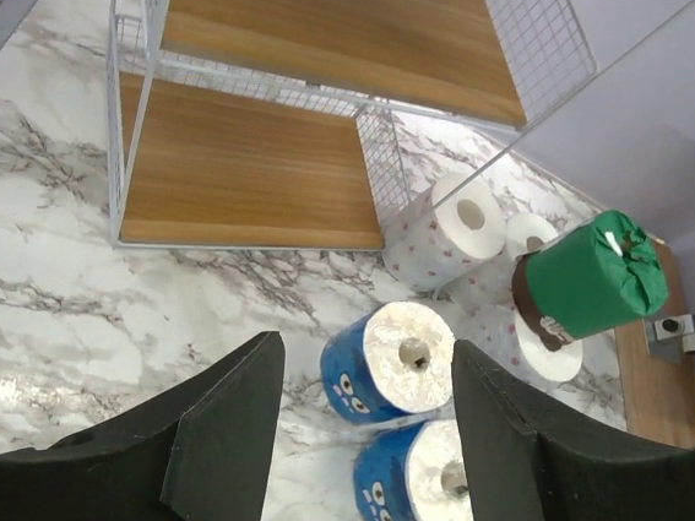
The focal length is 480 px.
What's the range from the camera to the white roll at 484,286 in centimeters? 60.8
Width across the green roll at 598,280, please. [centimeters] 13.1
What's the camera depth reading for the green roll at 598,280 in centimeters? 45.9
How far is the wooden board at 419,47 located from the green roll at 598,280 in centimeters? 26.8
